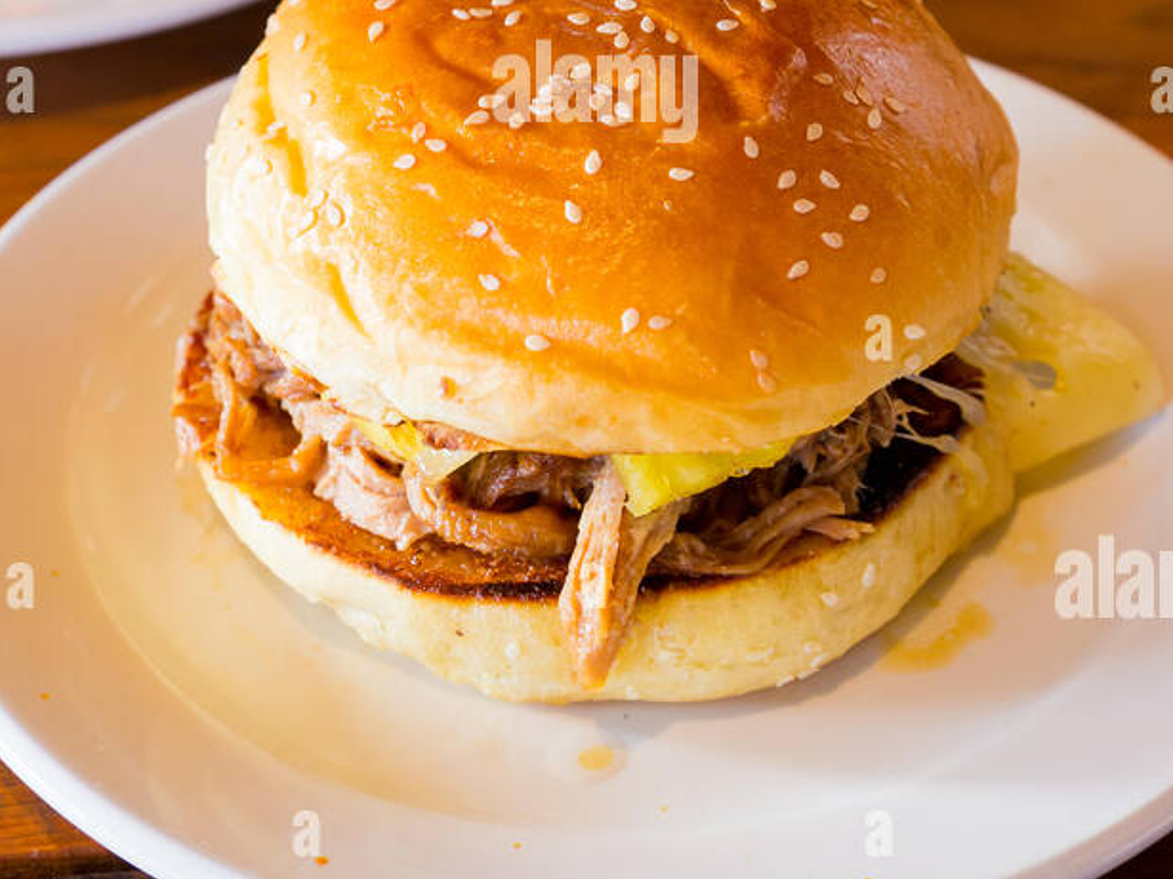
- Q: distance between the white plate at (681, 792) and the pulled pork sandwich at (620, 298)? Reply in plain English.
- 2.8 in
- What depth would a depth sensor at the camera report for the pulled pork sandwich at (620, 298)? Reply in plain English.
- About 19.0 in.
- What's the range from the camera to the spot at (704, 670)? Reply in plain English.
- 19.6 in from the camera.
- Please compare the spot at (1154, 96) and the spot at (48, 679) and say which is nearer to the camera. Reply in plain English.
- It looks like the spot at (48, 679) is nearer.
- Camera distance of the white plate at (681, 792)? Reply in plain English.
- I'd say 19.2 in.
